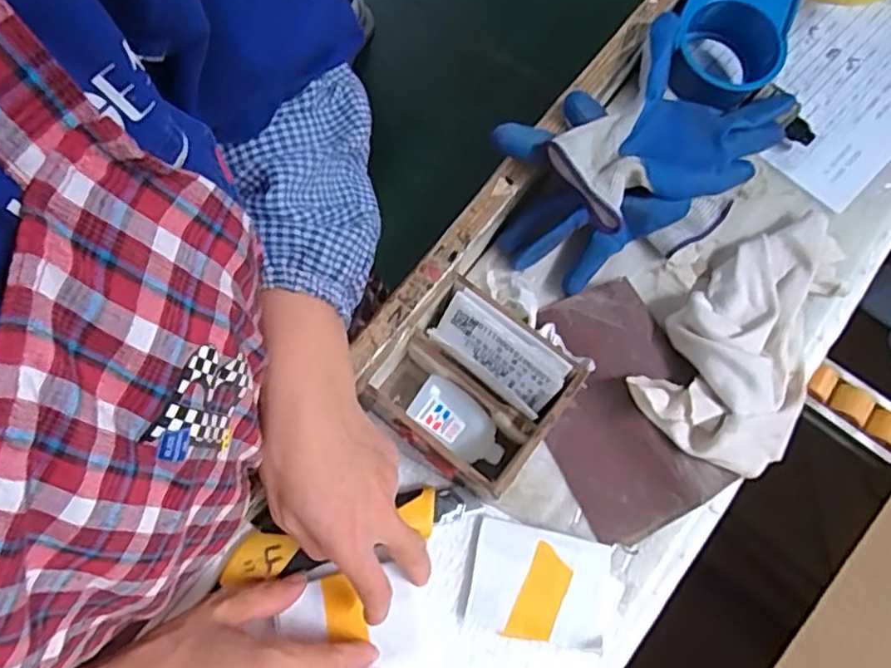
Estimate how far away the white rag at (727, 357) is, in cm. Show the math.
Edges: (826, 215), (682, 451)
Physical span ≈ 18.9 cm
Span in the image = √((826 - 682)² + (451 - 215)²) = 276 px
Focal length ≈ 650 px
Distance = focal length × physical span / span in the image = 650 × 18.9 / 276 = 44.5 cm
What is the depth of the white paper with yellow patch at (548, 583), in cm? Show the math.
Edges: (470, 568), (613, 605)
Physical span ≈ 9.2 cm
Span in the image = √((613 - 470)² + (605 - 568)²) = 148 px
Distance = focal length × physical span / span in the image = 650 × 9.2 / 148 = 40.4 cm
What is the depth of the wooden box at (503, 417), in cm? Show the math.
Edges: (397, 336), (543, 439)
Physical span ≈ 11.5 cm
Span in the image = √((543 - 397)² + (439 - 336)²) = 179 px
Distance = focal length × physical span / span in the image = 650 × 11.5 / 179 = 41.8 cm
